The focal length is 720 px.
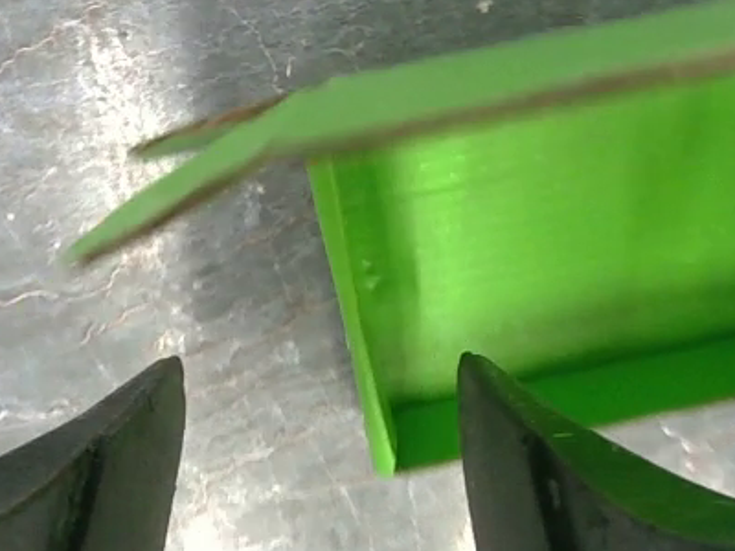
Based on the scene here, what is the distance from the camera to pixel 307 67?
0.158 metres

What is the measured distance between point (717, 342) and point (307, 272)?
0.348 ft

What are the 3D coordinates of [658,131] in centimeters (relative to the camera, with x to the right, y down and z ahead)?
(6.7, -3.3, 16.9)

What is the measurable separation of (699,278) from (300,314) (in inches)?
3.91

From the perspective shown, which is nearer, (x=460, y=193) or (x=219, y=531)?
(x=460, y=193)

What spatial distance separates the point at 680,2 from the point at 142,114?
0.121 m

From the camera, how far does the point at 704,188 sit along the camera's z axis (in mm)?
175

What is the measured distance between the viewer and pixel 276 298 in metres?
0.175

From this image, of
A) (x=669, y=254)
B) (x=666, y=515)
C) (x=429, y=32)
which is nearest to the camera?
(x=666, y=515)

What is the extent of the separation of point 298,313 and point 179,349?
0.103ft

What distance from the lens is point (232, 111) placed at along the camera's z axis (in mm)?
160

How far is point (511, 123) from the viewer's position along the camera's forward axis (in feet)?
0.539

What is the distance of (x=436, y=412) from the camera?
0.599ft

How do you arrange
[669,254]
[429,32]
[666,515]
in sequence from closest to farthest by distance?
[666,515] → [429,32] → [669,254]

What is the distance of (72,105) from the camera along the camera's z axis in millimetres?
156

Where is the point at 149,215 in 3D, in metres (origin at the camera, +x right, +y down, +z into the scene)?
(-0.050, -0.014, 0.163)

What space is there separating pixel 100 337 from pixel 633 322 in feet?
0.437

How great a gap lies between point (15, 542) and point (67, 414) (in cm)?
11.6

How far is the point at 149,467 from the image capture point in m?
0.124

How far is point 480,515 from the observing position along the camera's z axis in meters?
0.138

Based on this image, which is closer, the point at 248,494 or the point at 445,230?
the point at 445,230

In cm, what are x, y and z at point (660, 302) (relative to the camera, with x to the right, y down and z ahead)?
(7.3, 0.7, 18.4)
